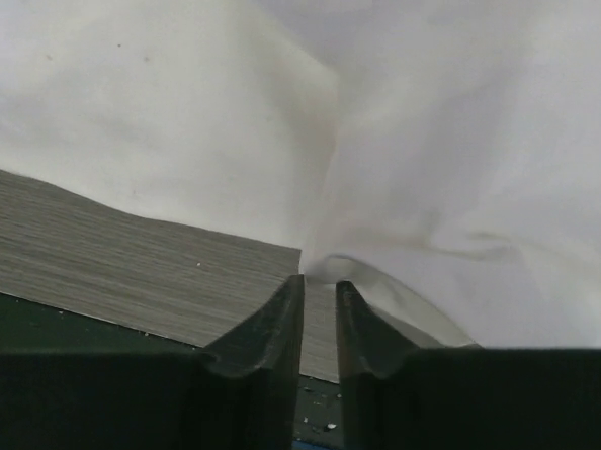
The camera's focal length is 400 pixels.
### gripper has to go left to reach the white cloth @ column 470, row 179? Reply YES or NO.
NO.

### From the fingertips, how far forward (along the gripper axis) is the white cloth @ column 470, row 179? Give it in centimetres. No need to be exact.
5 cm.

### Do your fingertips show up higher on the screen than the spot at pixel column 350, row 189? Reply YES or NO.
NO.

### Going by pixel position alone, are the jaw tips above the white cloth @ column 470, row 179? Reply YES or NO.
NO.

